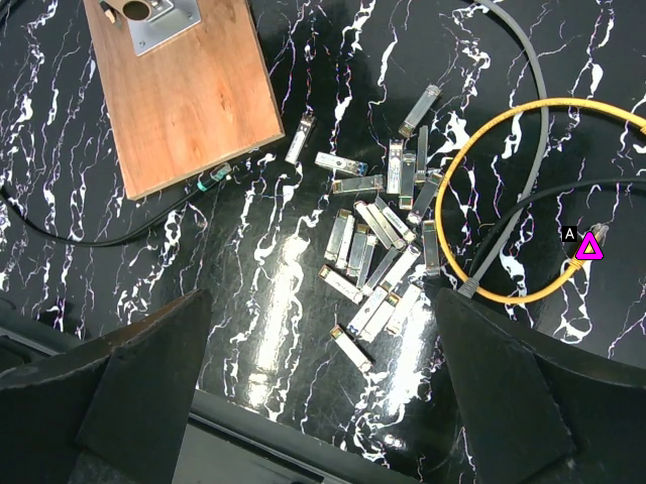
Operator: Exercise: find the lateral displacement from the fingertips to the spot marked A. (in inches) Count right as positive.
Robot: +9
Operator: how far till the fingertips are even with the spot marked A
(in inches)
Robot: 6
